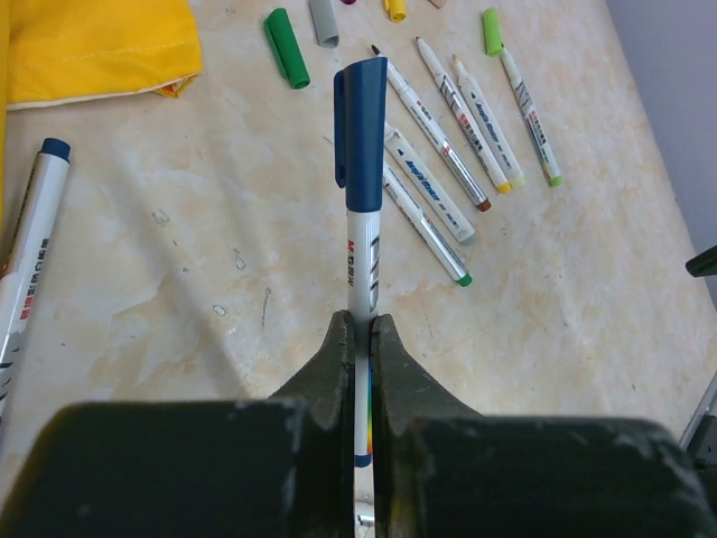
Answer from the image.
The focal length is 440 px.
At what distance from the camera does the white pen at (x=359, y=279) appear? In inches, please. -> 5.4 in
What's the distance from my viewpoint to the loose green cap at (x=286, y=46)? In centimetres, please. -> 23.6 cm
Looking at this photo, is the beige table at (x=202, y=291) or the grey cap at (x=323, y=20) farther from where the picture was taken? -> The grey cap
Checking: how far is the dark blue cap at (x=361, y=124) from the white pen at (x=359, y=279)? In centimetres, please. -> 4.6 cm
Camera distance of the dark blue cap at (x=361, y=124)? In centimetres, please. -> 11.9 cm
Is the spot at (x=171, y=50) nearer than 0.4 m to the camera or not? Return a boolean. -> True
